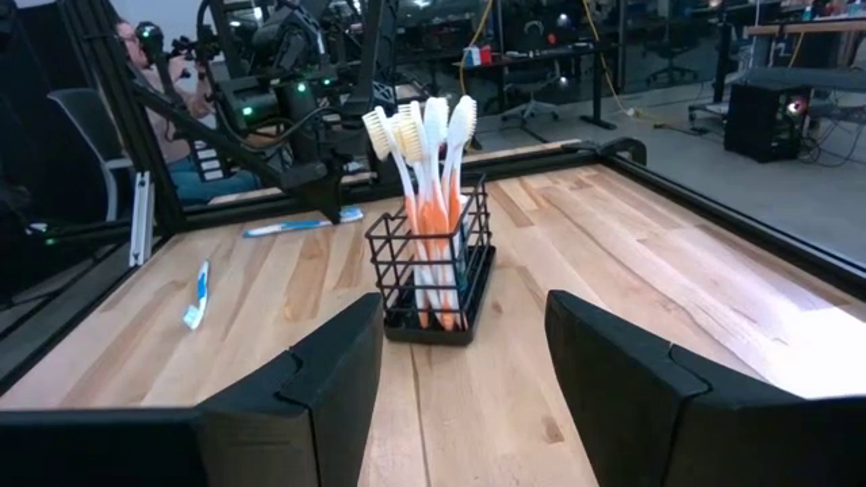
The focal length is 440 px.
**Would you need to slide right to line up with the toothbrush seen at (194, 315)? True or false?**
False

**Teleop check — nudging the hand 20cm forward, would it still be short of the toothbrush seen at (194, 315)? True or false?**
True

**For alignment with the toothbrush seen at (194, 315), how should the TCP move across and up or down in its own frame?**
25.0cm to the left / 17.3cm down

